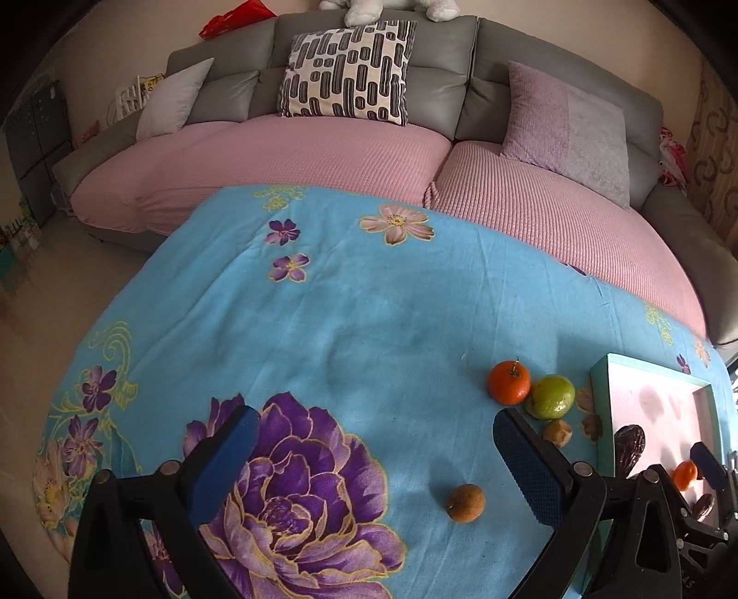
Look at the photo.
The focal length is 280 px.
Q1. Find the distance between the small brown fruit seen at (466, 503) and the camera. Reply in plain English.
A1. The small brown fruit seen at (466, 503) appears at a camera distance of 15 centimeters.

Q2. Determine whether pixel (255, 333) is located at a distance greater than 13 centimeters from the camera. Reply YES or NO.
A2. YES

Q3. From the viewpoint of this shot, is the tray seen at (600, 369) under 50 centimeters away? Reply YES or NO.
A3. YES

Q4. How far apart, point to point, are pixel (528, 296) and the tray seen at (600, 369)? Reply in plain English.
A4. The actual distance between pixel (528, 296) and the tray seen at (600, 369) is close to 11 centimeters.

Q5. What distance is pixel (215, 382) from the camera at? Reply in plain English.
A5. The estimated depth of pixel (215, 382) from the camera is 20 centimeters.

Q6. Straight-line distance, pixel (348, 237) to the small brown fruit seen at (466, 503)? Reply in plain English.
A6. As the crow flies, pixel (348, 237) to the small brown fruit seen at (466, 503) is 28 centimeters.

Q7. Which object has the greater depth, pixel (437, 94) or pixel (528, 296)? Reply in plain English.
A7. Of pixel (437, 94) and pixel (528, 296), the camera is farther from pixel (437, 94).

